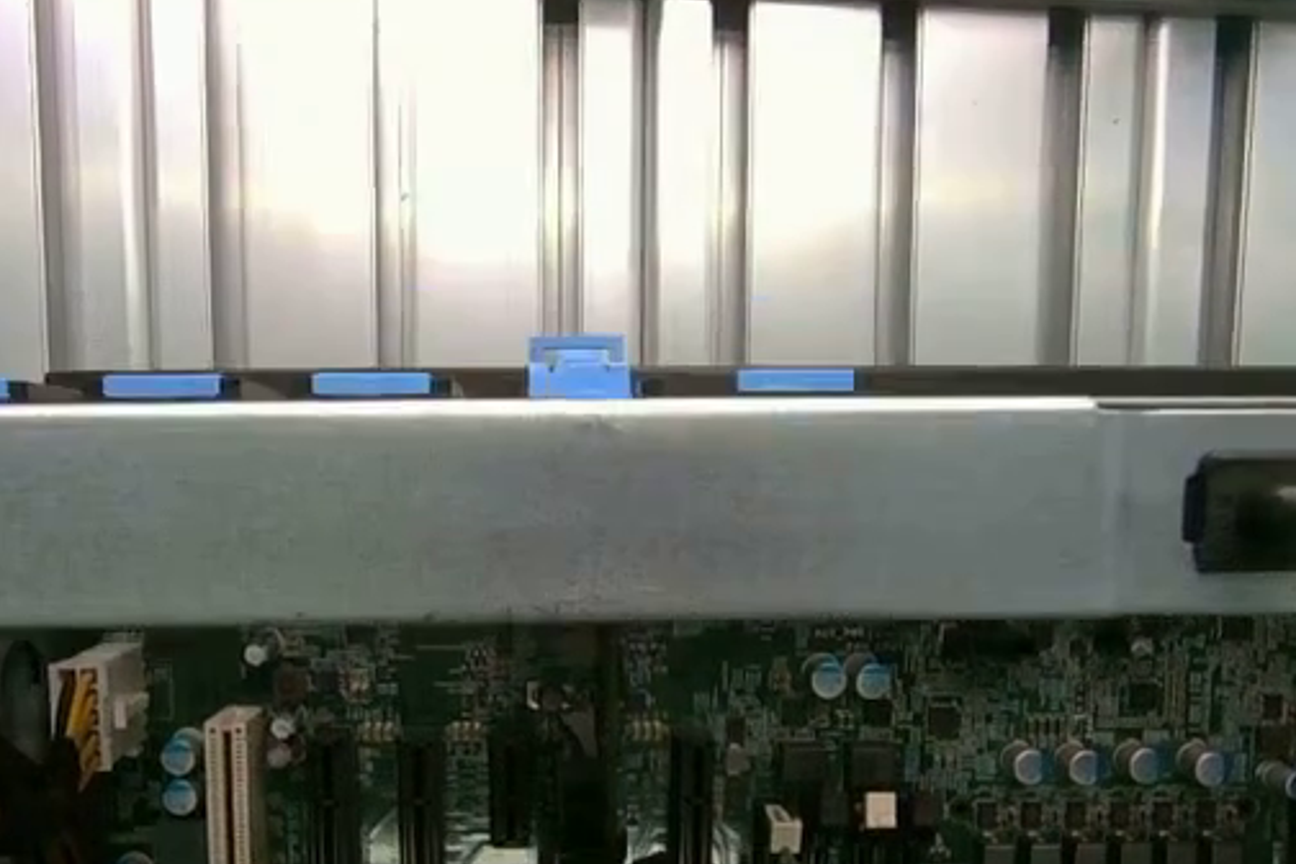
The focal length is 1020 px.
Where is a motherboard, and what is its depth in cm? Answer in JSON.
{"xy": [1024, 819], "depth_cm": 23.1}
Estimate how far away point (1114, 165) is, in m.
0.24
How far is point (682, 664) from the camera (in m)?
0.23
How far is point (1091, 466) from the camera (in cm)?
7.6
